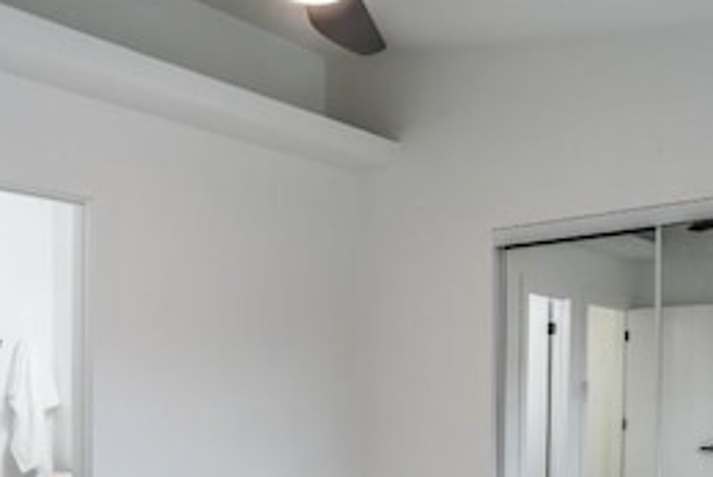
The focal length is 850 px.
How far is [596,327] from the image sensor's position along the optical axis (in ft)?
13.3

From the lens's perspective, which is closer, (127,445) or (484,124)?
(127,445)

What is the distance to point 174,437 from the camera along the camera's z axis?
3563 millimetres

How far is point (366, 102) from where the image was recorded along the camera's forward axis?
4678 millimetres

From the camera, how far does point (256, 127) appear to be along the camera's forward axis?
386cm

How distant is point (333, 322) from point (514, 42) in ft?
5.23

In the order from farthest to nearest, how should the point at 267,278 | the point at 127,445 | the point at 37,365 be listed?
the point at 37,365
the point at 267,278
the point at 127,445

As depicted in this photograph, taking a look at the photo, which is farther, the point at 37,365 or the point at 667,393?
the point at 37,365

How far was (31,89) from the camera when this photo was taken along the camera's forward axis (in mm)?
3189

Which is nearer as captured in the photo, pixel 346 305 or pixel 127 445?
pixel 127 445

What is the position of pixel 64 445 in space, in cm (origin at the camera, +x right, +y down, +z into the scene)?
(-174, 123, 481)

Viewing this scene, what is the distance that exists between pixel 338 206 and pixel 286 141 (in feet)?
1.94

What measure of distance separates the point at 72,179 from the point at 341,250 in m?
1.64

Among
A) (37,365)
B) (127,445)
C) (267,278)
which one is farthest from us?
(37,365)

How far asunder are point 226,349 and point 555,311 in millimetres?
1581

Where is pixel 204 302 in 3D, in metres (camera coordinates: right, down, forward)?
(-0.70, 0.30, 3.79)

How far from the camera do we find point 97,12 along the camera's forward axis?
11.9ft

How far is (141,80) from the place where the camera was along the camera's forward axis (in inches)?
129

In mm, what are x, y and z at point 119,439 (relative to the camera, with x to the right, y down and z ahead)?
(-980, 829, 3346)

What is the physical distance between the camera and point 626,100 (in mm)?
3869

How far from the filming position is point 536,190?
4.07 metres

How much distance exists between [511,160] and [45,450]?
3084mm

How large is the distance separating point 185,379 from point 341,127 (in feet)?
4.71
